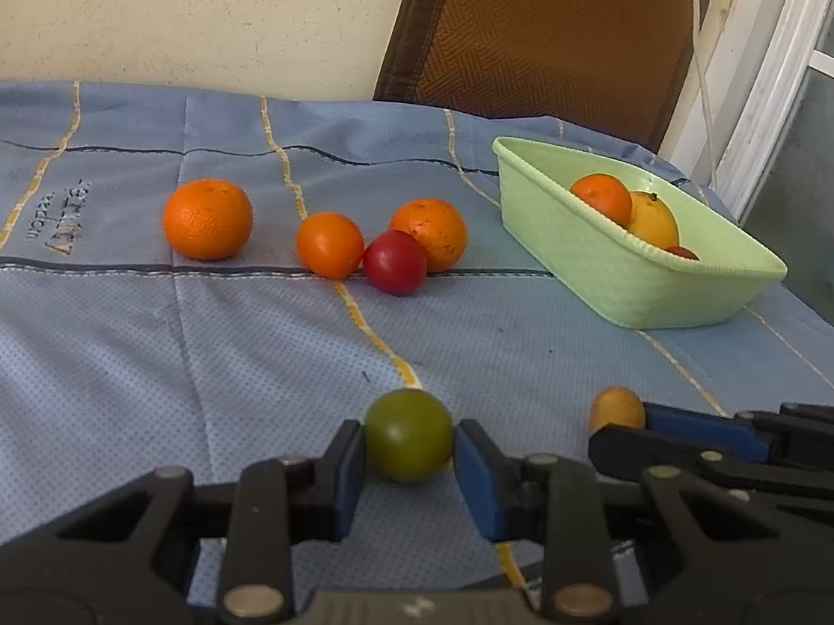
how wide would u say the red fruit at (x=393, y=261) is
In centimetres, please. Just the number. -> 2.9
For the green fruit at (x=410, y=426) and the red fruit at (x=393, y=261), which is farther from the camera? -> red fruit
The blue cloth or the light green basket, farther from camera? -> light green basket
